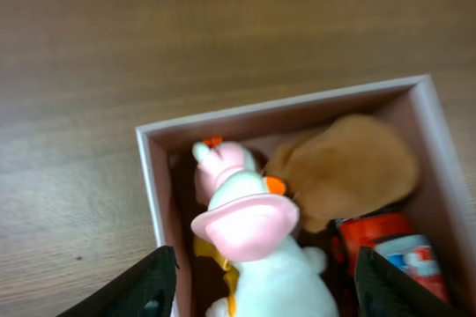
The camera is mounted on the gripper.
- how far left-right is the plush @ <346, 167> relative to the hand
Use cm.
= right 5.2
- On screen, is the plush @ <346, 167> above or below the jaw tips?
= above
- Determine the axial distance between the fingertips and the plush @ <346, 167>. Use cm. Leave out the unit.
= 9.4
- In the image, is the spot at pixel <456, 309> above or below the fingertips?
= below
